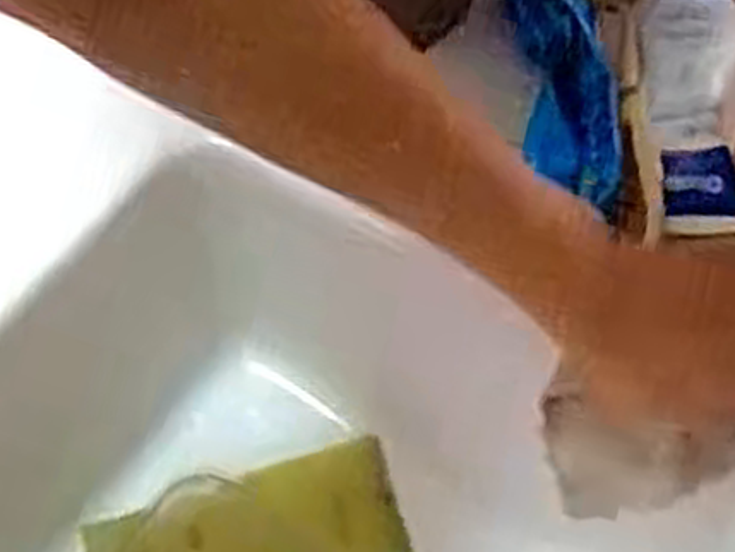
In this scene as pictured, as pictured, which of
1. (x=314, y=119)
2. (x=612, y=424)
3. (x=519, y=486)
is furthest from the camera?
(x=519, y=486)

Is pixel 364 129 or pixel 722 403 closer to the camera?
pixel 364 129

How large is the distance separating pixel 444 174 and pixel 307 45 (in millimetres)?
67

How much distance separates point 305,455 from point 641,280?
0.245m

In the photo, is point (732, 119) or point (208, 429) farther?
point (208, 429)

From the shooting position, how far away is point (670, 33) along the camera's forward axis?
611 millimetres

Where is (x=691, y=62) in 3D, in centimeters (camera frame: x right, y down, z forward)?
(15.0, -9.9, 60.5)

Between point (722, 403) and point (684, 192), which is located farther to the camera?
point (684, 192)

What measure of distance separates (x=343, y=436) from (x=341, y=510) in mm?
37

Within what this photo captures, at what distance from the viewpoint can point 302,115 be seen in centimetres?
41.1

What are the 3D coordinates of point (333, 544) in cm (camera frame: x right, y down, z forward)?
(-1.7, 13.0, 65.2)

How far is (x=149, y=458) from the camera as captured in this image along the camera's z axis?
2.172ft

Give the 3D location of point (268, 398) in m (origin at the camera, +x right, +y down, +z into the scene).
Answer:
(-0.051, 0.062, 0.674)

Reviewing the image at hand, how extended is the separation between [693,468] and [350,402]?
0.668 ft

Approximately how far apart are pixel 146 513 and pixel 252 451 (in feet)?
0.197

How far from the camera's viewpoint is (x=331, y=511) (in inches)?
25.88

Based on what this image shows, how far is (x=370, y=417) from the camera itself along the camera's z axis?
2.207 feet

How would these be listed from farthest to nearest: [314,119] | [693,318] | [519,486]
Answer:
[519,486], [693,318], [314,119]

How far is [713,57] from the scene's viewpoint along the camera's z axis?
0.598m

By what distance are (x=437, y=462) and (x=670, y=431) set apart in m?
0.164

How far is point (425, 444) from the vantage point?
0.665 meters

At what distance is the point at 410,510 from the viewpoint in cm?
65.7

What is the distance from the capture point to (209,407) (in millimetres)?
672
